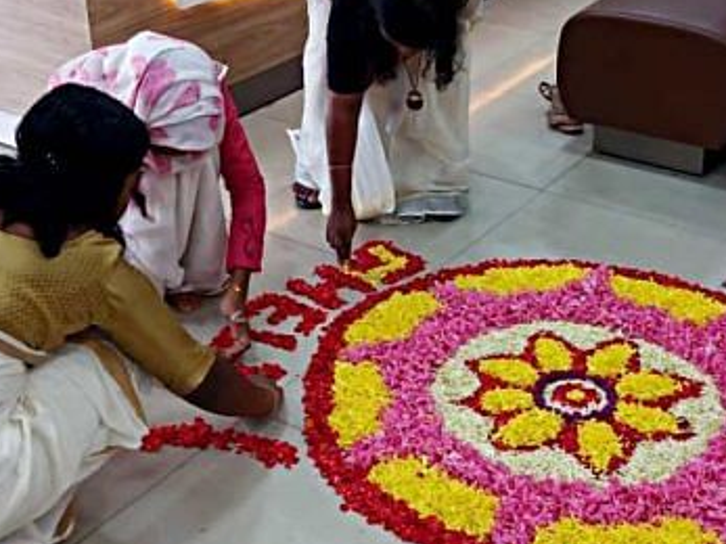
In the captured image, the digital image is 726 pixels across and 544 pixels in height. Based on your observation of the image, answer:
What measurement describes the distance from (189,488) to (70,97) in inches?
29.6

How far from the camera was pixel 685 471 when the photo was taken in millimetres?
2194

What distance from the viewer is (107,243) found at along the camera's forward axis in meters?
1.85

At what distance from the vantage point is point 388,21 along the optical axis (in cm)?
253

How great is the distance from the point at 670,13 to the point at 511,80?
874mm

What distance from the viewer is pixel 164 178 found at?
257 centimetres

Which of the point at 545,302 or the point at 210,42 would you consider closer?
the point at 545,302

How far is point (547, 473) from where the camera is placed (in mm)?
2203

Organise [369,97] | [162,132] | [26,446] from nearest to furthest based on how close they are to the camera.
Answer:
[26,446], [162,132], [369,97]

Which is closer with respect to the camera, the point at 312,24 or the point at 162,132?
the point at 162,132

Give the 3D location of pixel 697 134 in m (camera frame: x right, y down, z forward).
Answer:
(0.88, -0.36, 3.21)

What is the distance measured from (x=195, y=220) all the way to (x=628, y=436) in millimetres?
1034

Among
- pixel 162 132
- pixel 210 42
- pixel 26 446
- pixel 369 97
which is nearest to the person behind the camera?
pixel 26 446

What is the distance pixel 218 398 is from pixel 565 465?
63 cm

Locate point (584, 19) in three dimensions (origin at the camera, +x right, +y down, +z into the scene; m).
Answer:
(0.59, -0.67, 3.25)

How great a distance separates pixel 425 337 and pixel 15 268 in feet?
3.46

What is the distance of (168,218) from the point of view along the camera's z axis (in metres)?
2.62

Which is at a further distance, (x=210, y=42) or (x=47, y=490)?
(x=210, y=42)

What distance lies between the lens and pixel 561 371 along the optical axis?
2.49 metres

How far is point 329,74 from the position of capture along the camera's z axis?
272 centimetres

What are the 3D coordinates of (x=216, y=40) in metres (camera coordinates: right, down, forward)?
(-0.42, -0.67, 3.62)

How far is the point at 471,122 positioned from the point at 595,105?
458 millimetres

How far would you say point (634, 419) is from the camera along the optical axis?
234 centimetres
